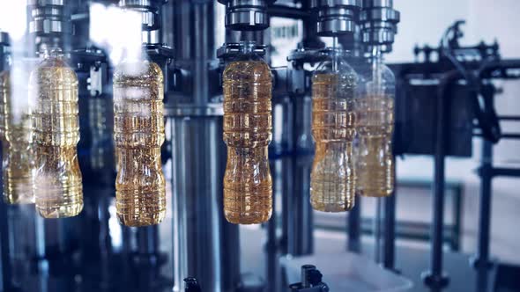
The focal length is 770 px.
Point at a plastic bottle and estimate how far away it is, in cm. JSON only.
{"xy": [248, 137], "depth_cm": 121.7}
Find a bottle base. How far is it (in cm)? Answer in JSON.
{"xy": [141, 219], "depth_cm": 117.8}
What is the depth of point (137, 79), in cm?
116.4
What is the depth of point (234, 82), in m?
1.224
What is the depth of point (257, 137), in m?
1.218
